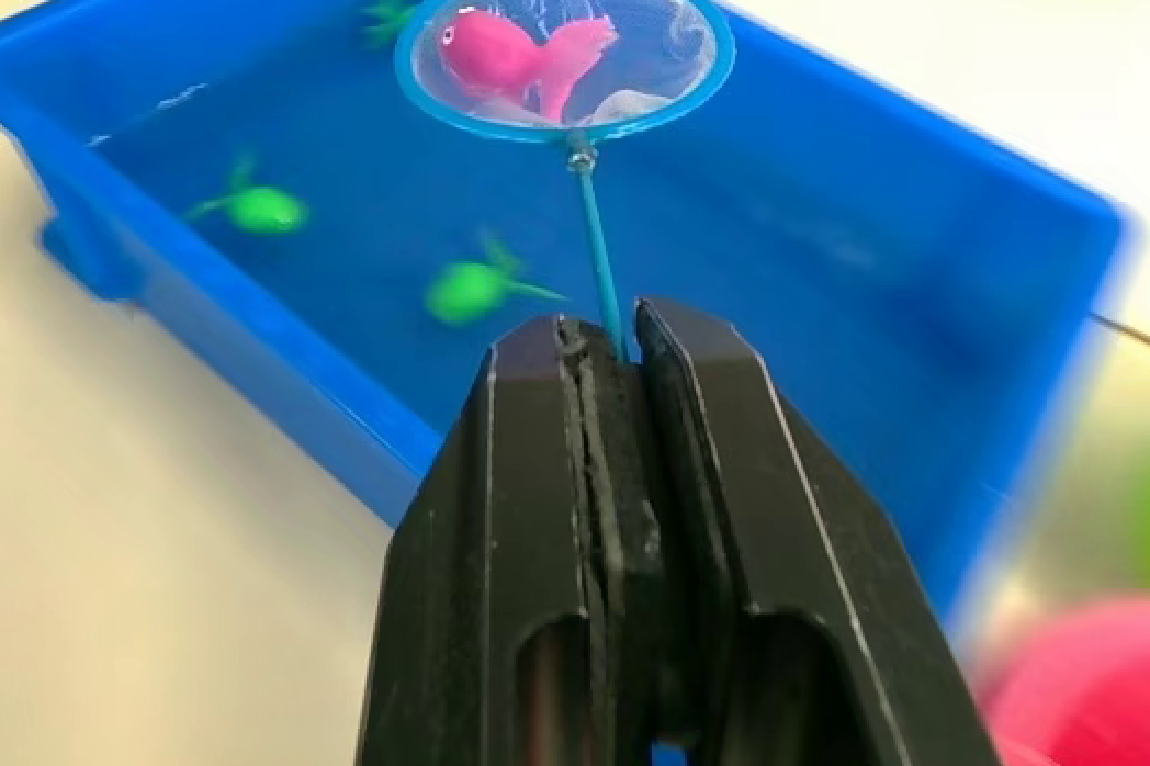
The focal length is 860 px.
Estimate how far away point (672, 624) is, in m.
0.062
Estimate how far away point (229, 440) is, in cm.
24.5
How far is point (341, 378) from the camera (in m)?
0.191
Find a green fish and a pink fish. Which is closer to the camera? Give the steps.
Green fish: at (255, 207), depth ≈ 27.6 cm
Pink fish: at (490, 53), depth ≈ 19.2 cm
Comparison: 19.2 < 27.6
Closer to the camera: pink fish
